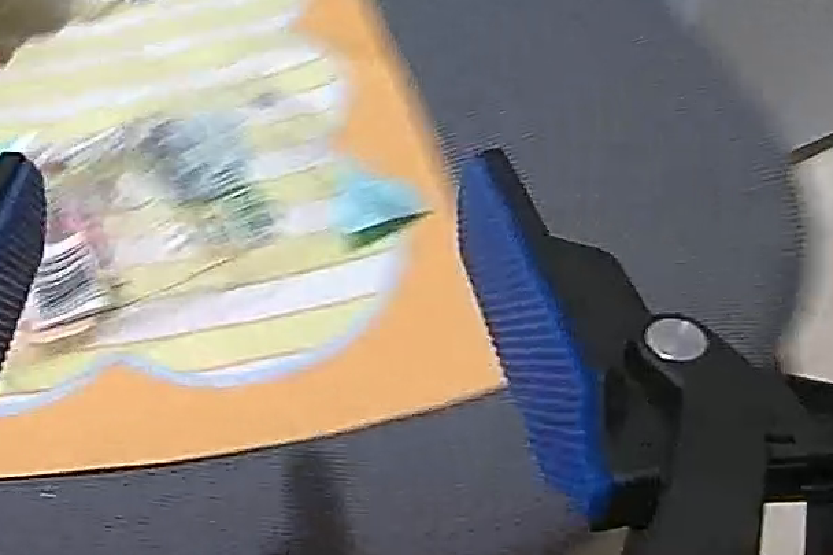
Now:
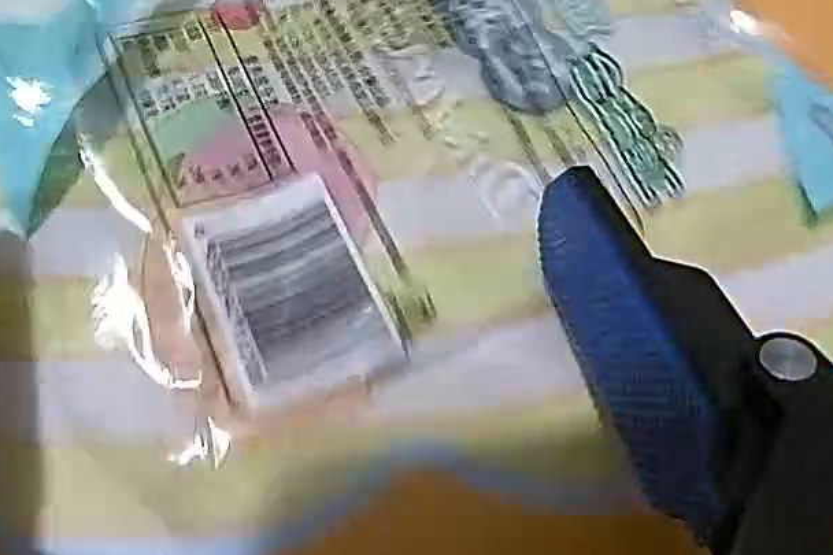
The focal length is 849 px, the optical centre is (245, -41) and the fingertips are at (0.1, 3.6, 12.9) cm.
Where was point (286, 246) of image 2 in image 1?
[63, 263]
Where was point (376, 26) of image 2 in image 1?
[125, 167]
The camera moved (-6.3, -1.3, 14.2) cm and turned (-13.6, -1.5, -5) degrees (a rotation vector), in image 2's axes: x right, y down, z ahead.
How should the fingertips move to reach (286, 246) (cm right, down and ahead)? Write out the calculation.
Match in image 1: (63, 263)
Lens distortion: too large to triangulate
Depth: about 12.8 cm
Right of the camera: about 0.6 cm
Down from the camera: about 4.5 cm
Offset = (right, down, depth) - fingertips = (0.6, 4.5, 12.8) - (0.1, 3.6, 12.9) = (0.5, 0.9, -0.1) cm
Between the fingers? yes
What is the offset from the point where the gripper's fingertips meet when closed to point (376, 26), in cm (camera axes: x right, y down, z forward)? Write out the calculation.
Match in image 1: (125, 167)
Lens distortion: small
Without the rotation = (125, 167) rotated by (13.6, 1.5, 5) degrees = (142, -49)
Shift in x = 142 - 376 = -234 px
Pixels from centre = 142 - 245 = -103 px
Depth = (focal length * move right - pixels from centre * move ahead) / shift = (849 * (-6.3) - (-103) * 14.2) / (-234) = (-5348.7 - (-1462.6)) / (-234) = -3886.1 / (-234) = 16.6 cm
Right of the camera = (x - centre x) * depth / focal length = (376 - 245) * 16.6 / 849 = 2.6 cm
Down from the camera = (y - centre y) * depth / focal length = (26 - (-41)) * 16.6 / 849 = 1.3 cm
Offset = (right, down, depth) - fingertips = (2.6, 1.3, 16.6) - (0.1, 3.6, 12.9) = (2.5, -2.3, 3.7) cm
Between the fingers? no
